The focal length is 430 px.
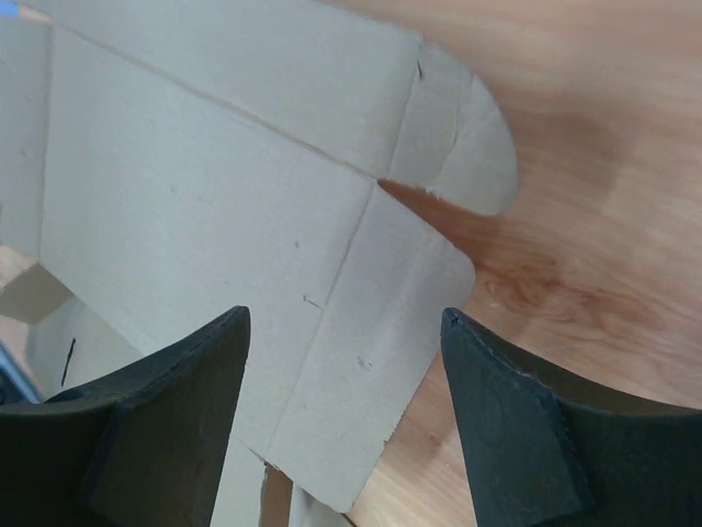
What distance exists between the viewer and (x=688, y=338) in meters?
0.19

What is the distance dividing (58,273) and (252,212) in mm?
208

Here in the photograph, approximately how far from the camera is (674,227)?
0.636 feet

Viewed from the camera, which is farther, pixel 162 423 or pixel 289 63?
pixel 289 63

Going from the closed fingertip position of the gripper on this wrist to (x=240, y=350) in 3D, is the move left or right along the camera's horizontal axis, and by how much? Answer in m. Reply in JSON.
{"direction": "left", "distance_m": 0.028}

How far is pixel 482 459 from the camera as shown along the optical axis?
10.5cm

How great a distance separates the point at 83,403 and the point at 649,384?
22.8cm

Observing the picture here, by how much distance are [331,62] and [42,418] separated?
170 millimetres

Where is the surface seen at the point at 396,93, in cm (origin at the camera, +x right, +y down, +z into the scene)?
(2.0, -6.7, 17.1)

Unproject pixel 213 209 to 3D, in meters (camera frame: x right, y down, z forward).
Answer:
(-0.076, -0.029, 0.240)

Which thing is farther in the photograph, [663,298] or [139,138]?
[139,138]

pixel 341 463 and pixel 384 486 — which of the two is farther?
pixel 384 486

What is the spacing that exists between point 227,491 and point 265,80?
304mm

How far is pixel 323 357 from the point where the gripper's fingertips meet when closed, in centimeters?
7.9

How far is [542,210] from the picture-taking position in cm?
22.3

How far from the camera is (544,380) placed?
8.4 centimetres

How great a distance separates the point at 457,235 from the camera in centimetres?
24.6

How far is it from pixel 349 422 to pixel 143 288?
16.6cm

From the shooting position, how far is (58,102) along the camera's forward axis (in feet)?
0.93

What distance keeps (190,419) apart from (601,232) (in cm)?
20.3

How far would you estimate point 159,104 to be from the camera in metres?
0.24

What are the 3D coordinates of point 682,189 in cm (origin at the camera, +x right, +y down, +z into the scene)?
(15.3, -3.3, 19.2)

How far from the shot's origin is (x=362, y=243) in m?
0.20

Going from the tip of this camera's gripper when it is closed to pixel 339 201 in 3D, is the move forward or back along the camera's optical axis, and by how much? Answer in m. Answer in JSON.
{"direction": "forward", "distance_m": 0.050}

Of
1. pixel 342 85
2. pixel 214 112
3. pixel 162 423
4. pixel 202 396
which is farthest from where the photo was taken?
pixel 214 112

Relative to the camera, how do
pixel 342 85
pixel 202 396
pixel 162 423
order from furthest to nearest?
1. pixel 342 85
2. pixel 202 396
3. pixel 162 423

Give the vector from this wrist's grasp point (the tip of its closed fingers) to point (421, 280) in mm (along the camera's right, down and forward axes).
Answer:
(39, -11, 38)
